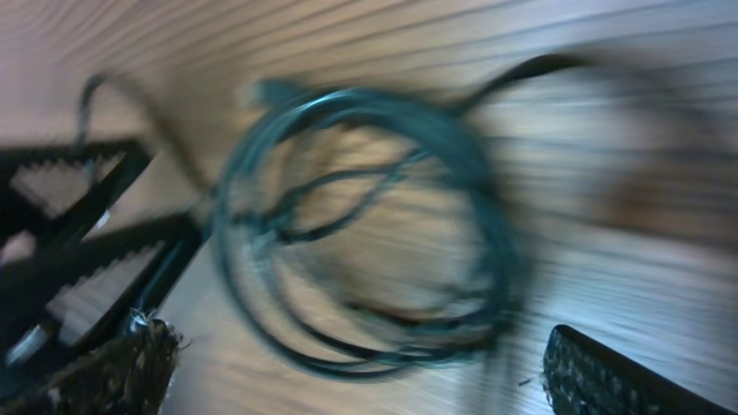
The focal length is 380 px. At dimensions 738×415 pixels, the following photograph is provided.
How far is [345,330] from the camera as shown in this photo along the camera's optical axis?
19.4 centimetres

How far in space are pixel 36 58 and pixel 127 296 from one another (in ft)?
0.970

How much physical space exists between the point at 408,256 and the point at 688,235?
92mm

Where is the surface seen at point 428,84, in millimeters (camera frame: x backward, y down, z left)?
(-134, -43, -23)

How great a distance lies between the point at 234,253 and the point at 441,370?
138mm

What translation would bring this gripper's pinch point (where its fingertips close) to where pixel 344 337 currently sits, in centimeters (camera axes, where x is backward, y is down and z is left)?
(-10.1, 3.4, 1.1)

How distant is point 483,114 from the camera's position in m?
0.127

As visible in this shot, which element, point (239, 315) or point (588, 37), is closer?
point (588, 37)

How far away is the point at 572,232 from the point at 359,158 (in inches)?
3.34

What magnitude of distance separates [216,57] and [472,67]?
134 mm

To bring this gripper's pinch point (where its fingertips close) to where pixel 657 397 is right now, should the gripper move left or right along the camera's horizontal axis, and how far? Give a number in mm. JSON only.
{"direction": "right", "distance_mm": 49}

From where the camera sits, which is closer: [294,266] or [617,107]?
[617,107]

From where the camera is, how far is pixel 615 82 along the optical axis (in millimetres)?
105

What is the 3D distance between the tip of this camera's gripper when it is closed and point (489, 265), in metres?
0.066

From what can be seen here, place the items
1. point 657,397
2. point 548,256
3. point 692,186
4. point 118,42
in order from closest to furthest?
point 657,397 → point 692,186 → point 548,256 → point 118,42

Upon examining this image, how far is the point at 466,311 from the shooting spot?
0.151 metres

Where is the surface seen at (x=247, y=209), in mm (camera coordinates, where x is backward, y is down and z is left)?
(-211, 2, 67)

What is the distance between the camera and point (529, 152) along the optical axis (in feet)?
0.401

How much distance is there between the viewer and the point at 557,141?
4.60 inches

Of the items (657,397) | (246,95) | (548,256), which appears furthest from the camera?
(246,95)

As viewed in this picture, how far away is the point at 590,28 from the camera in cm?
10.4

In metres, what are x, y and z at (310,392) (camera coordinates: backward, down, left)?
(-0.226, 0.113, 0.033)

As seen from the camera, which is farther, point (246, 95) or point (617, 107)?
point (246, 95)

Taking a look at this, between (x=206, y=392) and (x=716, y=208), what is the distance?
1.126 ft

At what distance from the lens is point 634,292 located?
116 mm

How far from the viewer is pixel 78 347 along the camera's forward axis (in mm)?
130

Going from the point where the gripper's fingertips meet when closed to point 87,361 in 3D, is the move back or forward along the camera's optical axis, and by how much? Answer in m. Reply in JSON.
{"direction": "back", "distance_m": 0.026}
